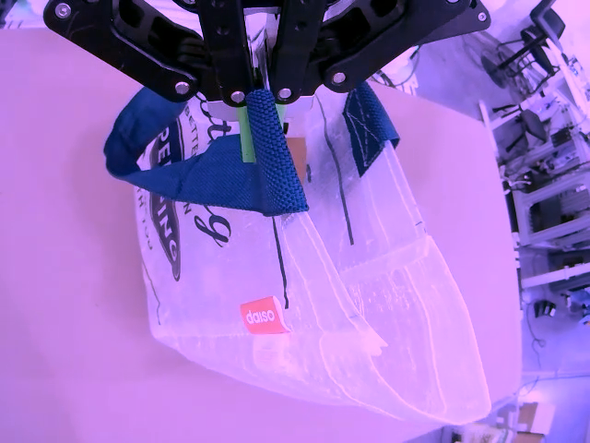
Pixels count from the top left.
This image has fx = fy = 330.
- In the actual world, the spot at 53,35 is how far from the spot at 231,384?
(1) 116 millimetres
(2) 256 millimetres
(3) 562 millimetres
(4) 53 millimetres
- (3)
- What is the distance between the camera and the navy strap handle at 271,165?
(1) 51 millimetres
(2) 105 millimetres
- (2)
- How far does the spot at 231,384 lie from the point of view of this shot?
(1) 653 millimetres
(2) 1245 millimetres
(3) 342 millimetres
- (3)
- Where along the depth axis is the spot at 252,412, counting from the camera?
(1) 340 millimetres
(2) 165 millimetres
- (1)
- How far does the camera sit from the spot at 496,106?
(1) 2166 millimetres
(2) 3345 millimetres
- (1)
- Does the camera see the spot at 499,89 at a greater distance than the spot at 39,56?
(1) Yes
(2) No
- (1)
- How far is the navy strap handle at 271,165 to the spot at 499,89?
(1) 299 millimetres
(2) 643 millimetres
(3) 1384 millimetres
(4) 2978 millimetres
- (4)
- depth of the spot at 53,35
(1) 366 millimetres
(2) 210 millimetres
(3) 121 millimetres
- (1)
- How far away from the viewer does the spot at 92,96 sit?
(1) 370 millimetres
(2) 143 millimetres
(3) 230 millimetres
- (1)
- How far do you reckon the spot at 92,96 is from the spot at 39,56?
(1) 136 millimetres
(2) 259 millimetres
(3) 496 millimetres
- (1)
